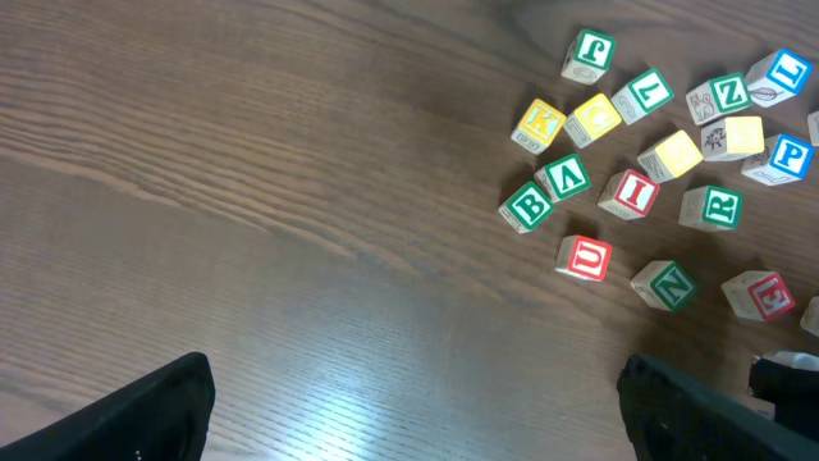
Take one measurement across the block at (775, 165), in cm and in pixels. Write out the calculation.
Actual size ≈ 4.3 cm
Endpoints: (768, 184), (788, 134)
Apparent size = √((788 − 768)² + (184 − 134)²) = 54 px
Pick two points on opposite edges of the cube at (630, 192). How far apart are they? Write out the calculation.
Actual size ≈ 3.7 cm
Endpoints: (618, 215), (640, 175)
Apparent size = √((640 − 618)² + (215 − 175)²) = 46 px
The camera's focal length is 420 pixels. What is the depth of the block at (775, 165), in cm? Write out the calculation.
Depth = focal length × actual size / apparent size = 420 × 4.3 / 54 = 33.4 cm
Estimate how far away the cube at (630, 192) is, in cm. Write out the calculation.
Depth = focal length × actual size / apparent size = 420 × 3.7 / 46 = 33.8 cm
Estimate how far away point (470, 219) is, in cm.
36.4
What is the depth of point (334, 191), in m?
0.366
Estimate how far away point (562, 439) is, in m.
0.349
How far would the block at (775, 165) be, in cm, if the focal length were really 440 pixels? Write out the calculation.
Depth = focal length × actual size / apparent size = 440 × 4.3 / 54 = 35.0 cm
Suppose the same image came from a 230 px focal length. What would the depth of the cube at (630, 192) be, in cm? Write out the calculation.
Depth = focal length × actual size / apparent size = 230 × 3.7 / 46 = 18.5 cm
